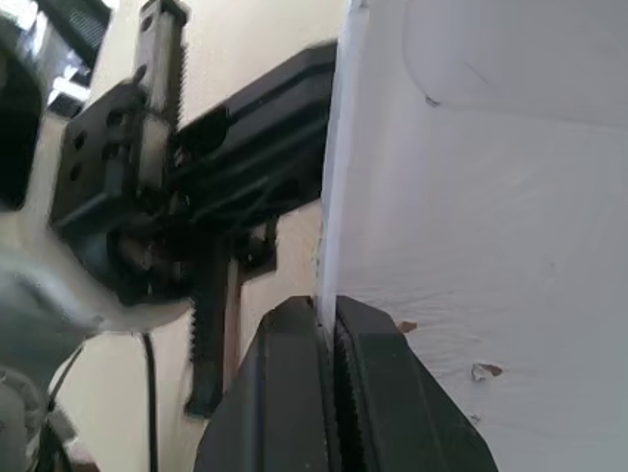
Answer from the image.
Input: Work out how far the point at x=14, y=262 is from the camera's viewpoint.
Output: It's about 14.1 cm away.
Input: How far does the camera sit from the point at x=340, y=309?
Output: Depth: 8.4 cm.
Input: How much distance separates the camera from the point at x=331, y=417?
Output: 6.7 cm or so.
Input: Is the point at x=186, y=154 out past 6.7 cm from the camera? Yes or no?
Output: yes
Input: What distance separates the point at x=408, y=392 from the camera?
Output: Its depth is about 6.8 cm.
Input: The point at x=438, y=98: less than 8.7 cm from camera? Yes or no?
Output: no
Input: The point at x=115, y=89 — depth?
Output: That's 14.4 cm.
